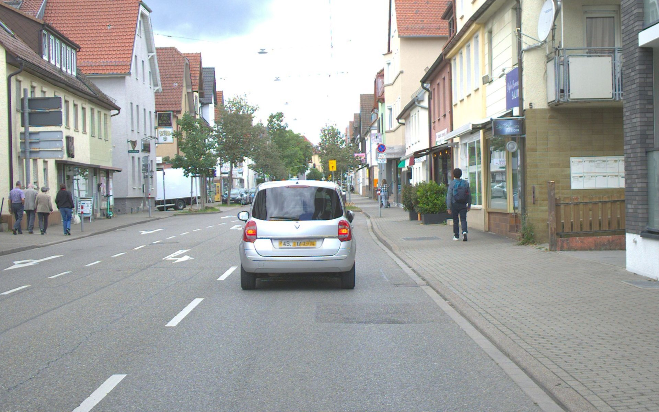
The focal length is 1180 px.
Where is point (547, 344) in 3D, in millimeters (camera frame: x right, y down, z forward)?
(2095, 1347, 11165)

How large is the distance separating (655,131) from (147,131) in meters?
55.7

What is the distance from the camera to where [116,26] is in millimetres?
69520

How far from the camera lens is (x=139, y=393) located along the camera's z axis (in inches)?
356

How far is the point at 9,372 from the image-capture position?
10.1 m

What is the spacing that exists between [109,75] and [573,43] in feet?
148

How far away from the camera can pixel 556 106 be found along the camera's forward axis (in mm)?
25828

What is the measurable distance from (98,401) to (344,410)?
187cm

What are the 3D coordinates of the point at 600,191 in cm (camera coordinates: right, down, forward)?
(600, -22, 2583)

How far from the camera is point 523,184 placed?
28334mm

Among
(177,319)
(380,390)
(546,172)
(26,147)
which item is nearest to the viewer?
(380,390)

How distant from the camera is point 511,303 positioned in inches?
586

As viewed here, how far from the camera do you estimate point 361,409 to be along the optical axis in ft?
27.1

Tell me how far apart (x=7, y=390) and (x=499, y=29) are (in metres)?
24.1

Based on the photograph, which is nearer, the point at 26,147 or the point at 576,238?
the point at 576,238

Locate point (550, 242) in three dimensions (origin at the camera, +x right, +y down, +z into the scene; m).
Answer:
(4.89, 0.88, 25.78)

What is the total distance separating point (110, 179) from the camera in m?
58.7

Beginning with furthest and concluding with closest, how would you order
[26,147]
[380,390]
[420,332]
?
1. [26,147]
2. [420,332]
3. [380,390]

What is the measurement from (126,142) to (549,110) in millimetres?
44290

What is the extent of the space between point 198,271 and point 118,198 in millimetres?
38135

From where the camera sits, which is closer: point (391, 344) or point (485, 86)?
point (391, 344)

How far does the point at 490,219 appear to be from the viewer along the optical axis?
108ft

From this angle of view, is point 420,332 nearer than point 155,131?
Yes
